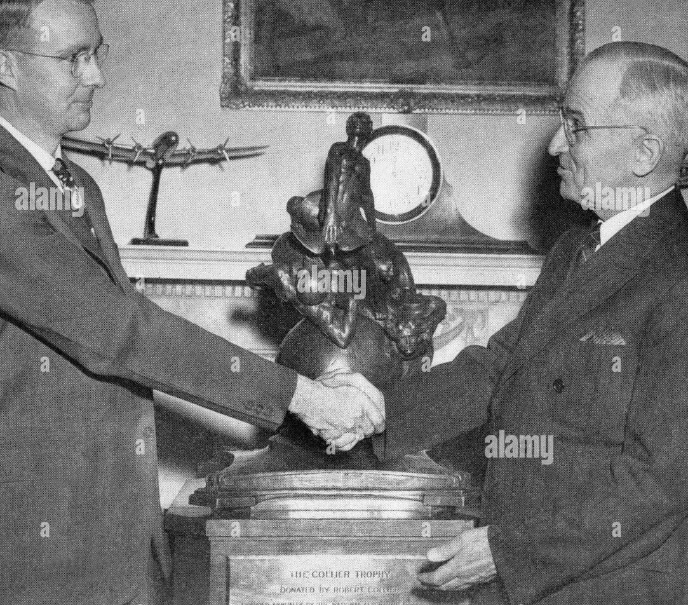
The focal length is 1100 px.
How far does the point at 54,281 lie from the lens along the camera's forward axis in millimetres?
2160

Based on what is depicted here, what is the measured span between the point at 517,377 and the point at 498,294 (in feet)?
5.39

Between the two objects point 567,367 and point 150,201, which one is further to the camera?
point 150,201

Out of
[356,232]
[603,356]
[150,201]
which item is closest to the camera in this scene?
[603,356]

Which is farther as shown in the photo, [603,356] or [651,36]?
[651,36]

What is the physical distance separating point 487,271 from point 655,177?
1488 mm

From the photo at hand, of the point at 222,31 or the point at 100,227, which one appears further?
the point at 222,31

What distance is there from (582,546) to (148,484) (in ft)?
3.00

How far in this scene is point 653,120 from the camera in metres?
2.19

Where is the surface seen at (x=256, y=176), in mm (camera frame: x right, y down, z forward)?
(-306, -443, 3880)

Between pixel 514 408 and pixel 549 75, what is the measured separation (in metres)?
1.93

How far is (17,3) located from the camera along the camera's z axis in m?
2.31

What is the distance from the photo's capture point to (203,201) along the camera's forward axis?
3.88 m

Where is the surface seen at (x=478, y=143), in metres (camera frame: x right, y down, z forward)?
(0.48, -0.56, 3.92)

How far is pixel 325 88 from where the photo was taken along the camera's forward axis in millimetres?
3822

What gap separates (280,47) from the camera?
381 cm

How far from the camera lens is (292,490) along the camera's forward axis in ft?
7.96

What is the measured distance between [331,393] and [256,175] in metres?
1.59

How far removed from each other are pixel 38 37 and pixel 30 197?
36 centimetres

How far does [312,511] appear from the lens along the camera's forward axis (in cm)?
240

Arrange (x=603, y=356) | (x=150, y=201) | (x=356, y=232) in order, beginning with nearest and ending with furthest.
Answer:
(x=603, y=356), (x=356, y=232), (x=150, y=201)

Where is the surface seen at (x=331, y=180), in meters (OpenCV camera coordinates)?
(-0.03, -0.30, 2.71)

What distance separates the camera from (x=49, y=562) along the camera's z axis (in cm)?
218
